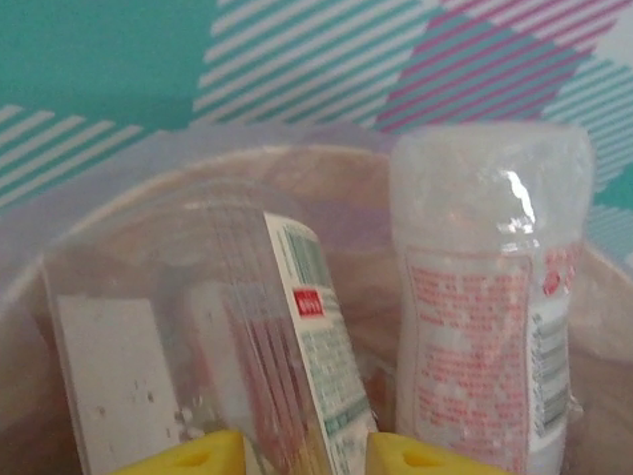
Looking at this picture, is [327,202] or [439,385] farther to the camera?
[327,202]

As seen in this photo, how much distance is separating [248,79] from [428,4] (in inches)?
3.22

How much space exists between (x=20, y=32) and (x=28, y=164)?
6.6 centimetres

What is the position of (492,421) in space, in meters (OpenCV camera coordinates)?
(0.051, 0.053, 0.148)

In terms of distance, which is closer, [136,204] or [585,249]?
[136,204]

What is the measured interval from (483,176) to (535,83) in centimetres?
15.3

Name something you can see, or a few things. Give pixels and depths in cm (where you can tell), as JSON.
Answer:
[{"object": "frosted white-capped bottle", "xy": [486, 330], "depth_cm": 14.6}, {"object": "flattened clear bottle", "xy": [283, 369]}]

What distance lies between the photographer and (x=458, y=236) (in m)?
0.143

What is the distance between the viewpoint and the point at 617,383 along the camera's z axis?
0.731 feet

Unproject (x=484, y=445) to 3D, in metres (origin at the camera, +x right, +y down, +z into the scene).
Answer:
(0.049, 0.060, 0.149)

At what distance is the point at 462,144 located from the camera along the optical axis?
5.51 inches

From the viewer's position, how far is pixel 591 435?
233 mm

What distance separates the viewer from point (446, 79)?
0.252 m

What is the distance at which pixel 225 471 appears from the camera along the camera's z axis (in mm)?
73

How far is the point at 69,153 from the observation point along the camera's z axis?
0.242m

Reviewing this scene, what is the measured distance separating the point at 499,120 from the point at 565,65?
3.9cm

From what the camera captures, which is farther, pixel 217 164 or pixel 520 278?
pixel 217 164

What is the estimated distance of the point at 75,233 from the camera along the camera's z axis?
13.3 cm
